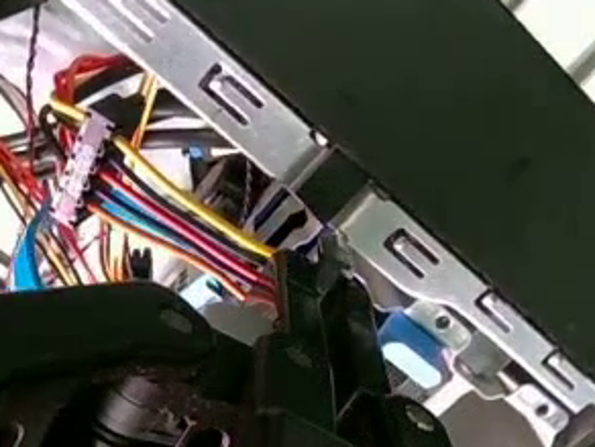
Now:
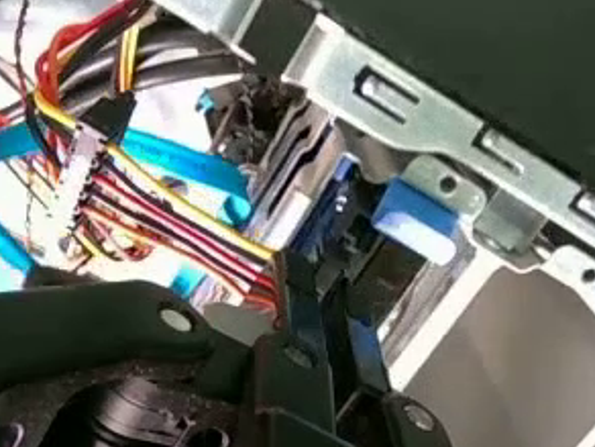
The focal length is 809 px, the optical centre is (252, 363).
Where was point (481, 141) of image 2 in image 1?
[482, 301]
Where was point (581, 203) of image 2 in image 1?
[552, 360]
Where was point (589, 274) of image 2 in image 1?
[542, 408]
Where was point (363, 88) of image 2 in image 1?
[394, 244]
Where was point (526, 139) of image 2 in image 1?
[519, 308]
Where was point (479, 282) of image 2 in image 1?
[450, 401]
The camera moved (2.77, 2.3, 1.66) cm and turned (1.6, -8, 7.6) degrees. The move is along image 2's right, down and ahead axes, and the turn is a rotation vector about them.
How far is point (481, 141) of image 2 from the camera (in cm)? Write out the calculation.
Same point in image 1: (482, 301)
Lens distortion: small
Without the rotation = (482, 301) rotated by (-1.6, 8, -7.6) degrees = (599, 282)
Disparity in y = 282 − 141 = 141 px
Pixels from centre = 282 − 363 = -81 px
Depth = (focal length × move down − pixels from centre × move ahead) / disparity = (809 × 2.3 − (-81) × 1.66) / 141 = (1860.7 − (-134.46)) / 141 = 1995.16 / 141 = 14.2 cm
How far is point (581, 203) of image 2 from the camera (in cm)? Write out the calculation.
Same point in image 1: (552, 360)
Lens distortion: small
Without the rotation = (552, 360) rotated by (-1.6, 8, -7.6) degrees = (686, 333)
Disparity in y = 333 − 203 = 130 px
Pixels from centre = 333 − 363 = -30 px
Depth = (focal length × move down − pixels from centre × move ahead) / disparity = (809 × 2.3 − (-30) × 1.66) / 130 = (1860.7 − (-49.8)) / 130 = 1910.5 / 130 = 14.7 cm
